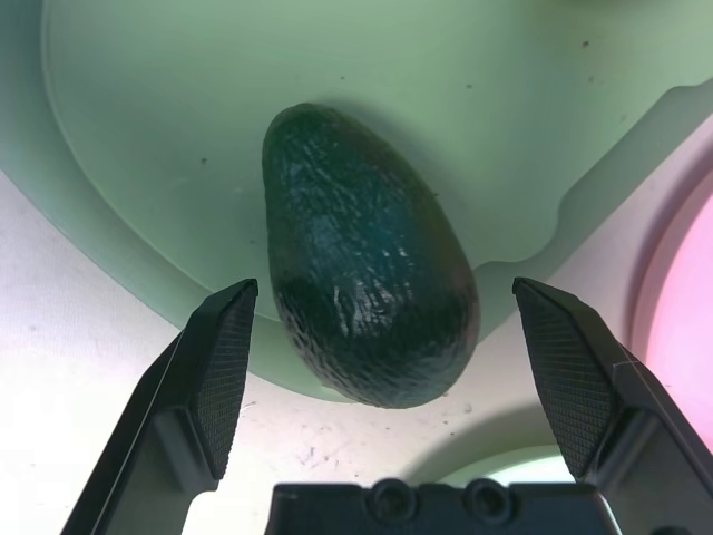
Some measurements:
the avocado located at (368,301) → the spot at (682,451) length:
0.061 meters
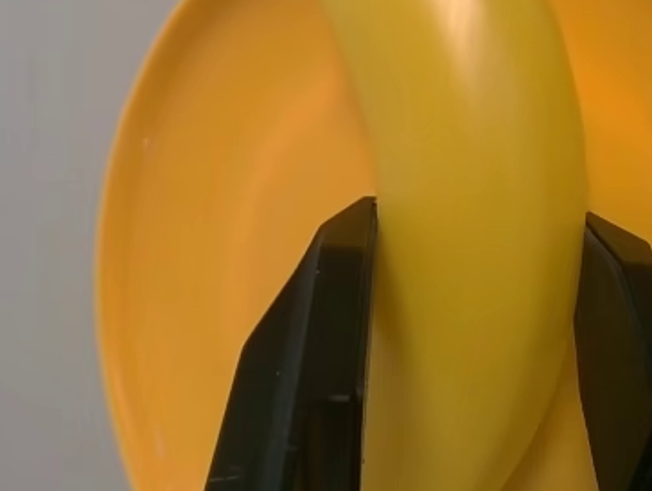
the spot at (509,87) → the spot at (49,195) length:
0.186 meters
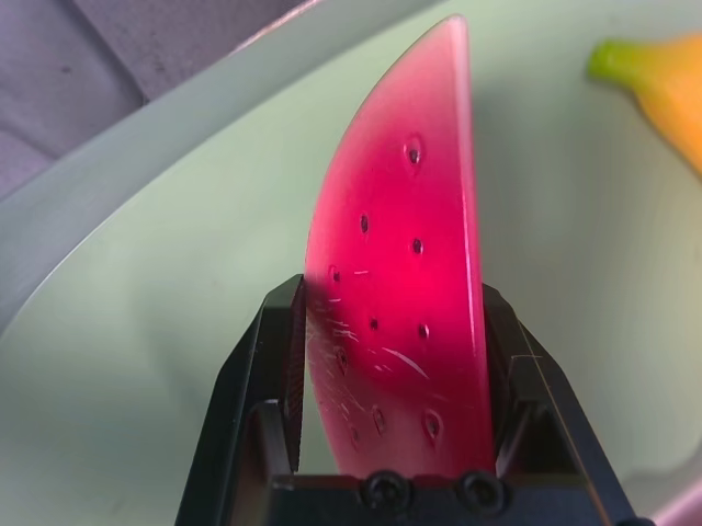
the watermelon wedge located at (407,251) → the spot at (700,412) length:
0.139 meters
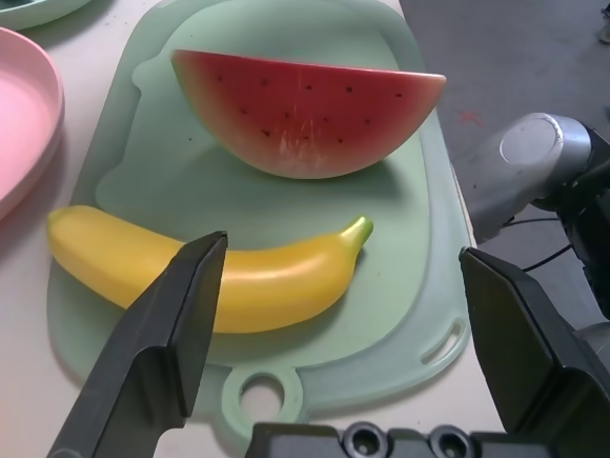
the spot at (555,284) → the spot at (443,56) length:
0.869 meters
